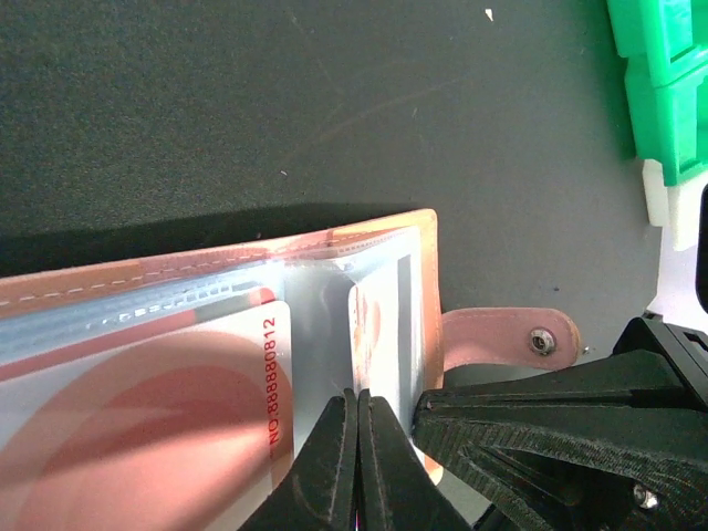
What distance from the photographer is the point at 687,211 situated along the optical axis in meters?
0.405

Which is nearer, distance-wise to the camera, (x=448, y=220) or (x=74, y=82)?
(x=74, y=82)

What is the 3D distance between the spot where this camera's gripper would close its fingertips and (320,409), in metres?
0.021

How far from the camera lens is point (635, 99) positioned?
32.9 cm

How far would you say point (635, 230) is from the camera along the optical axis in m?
0.418

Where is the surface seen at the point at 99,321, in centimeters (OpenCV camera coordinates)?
(-4.5, 0.9, 7.5)

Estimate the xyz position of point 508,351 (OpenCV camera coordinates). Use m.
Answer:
(0.052, 0.028, 0.148)

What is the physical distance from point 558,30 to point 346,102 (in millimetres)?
172

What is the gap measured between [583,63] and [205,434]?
11.32 inches

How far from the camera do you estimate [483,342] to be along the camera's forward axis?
153mm

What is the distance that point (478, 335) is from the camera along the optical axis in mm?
154

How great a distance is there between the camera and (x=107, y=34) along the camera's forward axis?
73 mm

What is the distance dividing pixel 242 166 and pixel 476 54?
0.115 metres

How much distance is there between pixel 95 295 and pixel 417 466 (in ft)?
0.202

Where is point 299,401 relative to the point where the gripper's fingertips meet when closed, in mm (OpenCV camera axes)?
(-15, 1, 17)

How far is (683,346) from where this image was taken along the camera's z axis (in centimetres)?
14.3

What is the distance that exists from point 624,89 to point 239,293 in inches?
14.46

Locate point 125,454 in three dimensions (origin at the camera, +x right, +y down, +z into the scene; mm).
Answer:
(-42, 34, 79)

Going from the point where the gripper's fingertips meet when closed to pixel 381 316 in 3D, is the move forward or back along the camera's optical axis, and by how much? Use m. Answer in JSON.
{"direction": "forward", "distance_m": 0.033}

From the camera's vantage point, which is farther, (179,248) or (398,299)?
(398,299)

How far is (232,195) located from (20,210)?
38 mm

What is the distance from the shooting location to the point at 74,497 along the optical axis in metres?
0.074

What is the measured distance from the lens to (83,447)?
0.242 ft

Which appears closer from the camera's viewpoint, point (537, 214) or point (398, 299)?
point (398, 299)

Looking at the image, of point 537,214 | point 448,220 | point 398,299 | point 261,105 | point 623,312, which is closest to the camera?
point 261,105

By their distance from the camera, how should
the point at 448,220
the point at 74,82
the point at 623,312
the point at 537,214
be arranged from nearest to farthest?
the point at 74,82 < the point at 448,220 < the point at 537,214 < the point at 623,312

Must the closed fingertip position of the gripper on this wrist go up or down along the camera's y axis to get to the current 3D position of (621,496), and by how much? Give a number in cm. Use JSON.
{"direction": "down", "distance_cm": 3.0}
